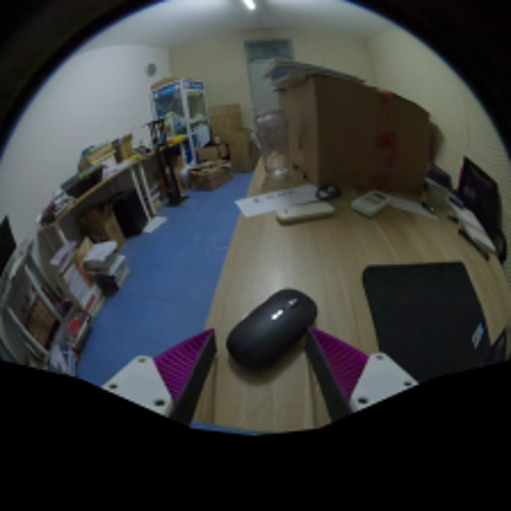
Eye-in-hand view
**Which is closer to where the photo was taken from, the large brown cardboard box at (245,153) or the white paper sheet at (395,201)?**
The white paper sheet

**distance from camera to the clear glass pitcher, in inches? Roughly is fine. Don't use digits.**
Eighteen inches

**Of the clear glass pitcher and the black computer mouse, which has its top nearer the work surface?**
The black computer mouse

